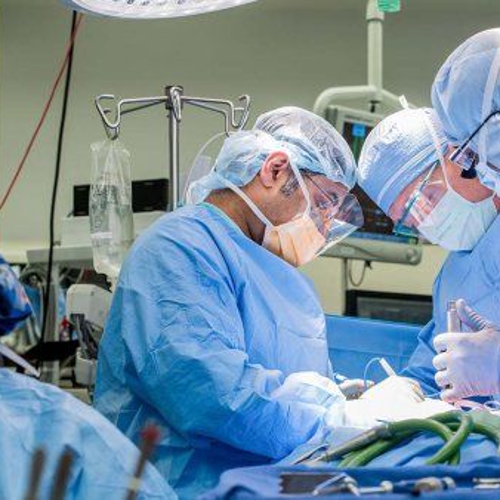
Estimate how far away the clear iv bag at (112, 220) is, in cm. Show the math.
Opposite edges: (105, 139), (113, 284)
Actual size ~ 40.5 cm
Size in pixels = sqrt((113 - 105)**2 + (284 - 139)**2) = 145 px
Focal length ~ 1030 px
Depth = focal length * actual size / size in pixels = 1030 * 40.5 / 145 = 287.7 cm
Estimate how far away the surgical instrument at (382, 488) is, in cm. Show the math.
Opposite edges: (318, 484), (456, 485)
Actual size ~ 15.3 cm
Size in pixels = sqrt((456 - 318)**2 + (485 - 484)**2) = 138 px
Depth = focal length * actual size / size in pixels = 1030 * 15.3 / 138 = 114.2 cm
